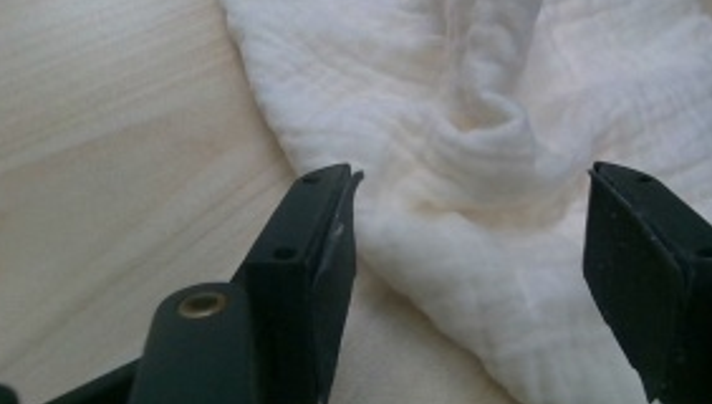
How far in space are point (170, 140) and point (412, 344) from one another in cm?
8.8

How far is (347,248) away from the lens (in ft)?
0.304

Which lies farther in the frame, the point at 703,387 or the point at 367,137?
the point at 367,137

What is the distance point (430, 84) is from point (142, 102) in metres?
0.086

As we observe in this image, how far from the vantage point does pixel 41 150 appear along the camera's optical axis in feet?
0.509

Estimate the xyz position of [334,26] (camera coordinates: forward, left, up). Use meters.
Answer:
(0.177, 0.007, 0.057)

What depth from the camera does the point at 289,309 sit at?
0.072m

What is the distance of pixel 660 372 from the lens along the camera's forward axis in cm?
7.1

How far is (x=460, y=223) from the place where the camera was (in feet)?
0.434

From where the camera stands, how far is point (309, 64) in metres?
0.172

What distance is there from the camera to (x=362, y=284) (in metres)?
0.140

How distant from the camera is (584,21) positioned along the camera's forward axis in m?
0.187

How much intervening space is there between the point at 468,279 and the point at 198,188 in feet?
0.250

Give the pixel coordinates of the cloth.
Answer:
(491, 122)

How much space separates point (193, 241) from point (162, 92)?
0.169 ft

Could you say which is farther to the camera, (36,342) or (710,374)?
(36,342)

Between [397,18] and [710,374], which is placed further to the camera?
[397,18]

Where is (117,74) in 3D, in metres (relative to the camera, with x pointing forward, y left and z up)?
(0.171, 0.071, 0.039)
